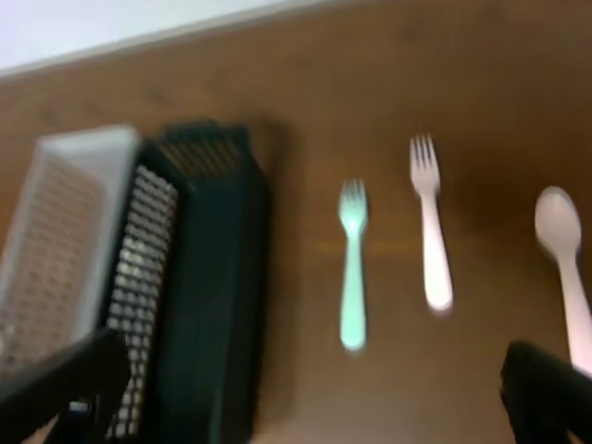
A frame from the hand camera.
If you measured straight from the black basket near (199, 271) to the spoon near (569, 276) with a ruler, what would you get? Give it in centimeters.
The distance is about 33.4 centimeters.
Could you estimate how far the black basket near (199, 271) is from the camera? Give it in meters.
Looks like 0.416 meters.
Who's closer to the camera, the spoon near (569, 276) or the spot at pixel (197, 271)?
The spoon near (569, 276), I think.
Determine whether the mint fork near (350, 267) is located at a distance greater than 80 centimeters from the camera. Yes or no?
No.
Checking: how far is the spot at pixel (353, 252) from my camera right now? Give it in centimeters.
Roughly 37.5 centimeters from the viewpoint.
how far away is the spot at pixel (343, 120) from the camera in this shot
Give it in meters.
About 0.432 meters.
